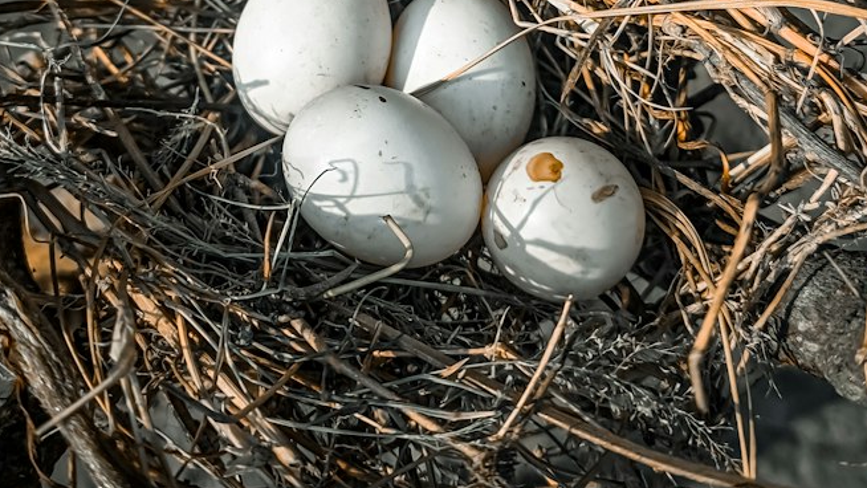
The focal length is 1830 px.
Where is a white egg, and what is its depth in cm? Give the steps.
Position in the image: (382, 175)
Edges: (293, 122), (473, 231)
Span in the image = √((473 − 293)² + (231 − 122)²) = 210 px
Actual span ≈ 3.2 cm
Distance = focal length × actual span / span in the image = 1830 × 3.2 / 210 = 27.9 cm
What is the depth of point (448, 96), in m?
0.29
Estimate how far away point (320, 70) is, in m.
0.29
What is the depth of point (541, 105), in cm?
30.5
